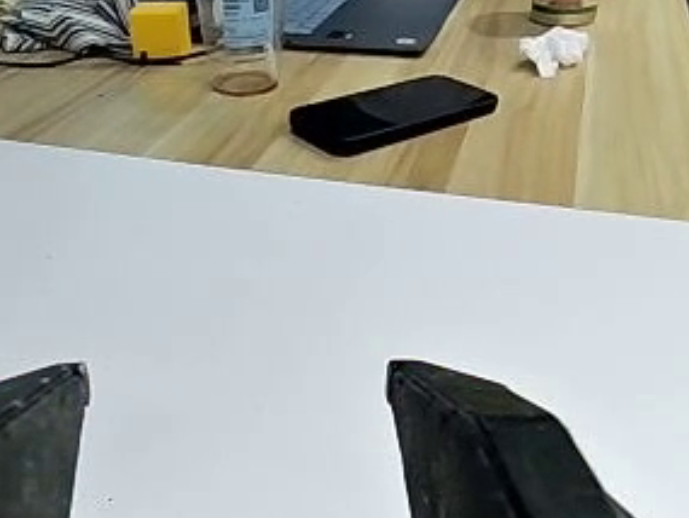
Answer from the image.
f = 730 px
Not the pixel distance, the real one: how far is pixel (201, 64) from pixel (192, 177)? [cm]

I'd say 28.9cm.

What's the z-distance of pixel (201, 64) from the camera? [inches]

29.5in or so.

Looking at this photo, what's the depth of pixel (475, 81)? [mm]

Close to 690mm.

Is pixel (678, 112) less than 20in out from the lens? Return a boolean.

false

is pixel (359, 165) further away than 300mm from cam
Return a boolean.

true

